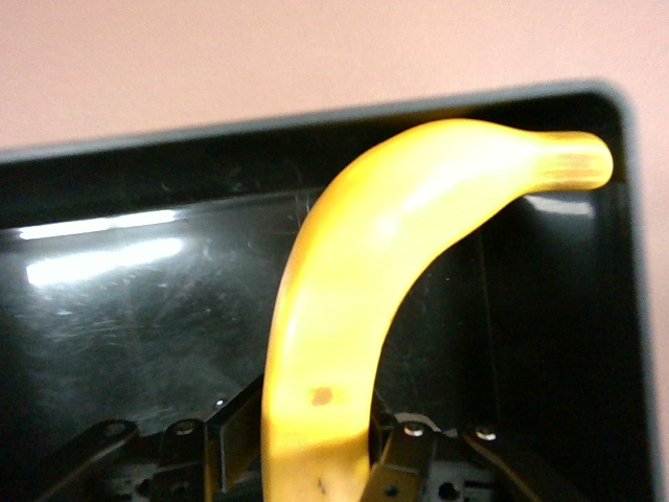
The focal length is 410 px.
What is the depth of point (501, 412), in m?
0.22
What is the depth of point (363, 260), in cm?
10.9
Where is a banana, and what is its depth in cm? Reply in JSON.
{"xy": [425, 187], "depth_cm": 10.8}
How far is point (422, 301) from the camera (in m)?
0.22
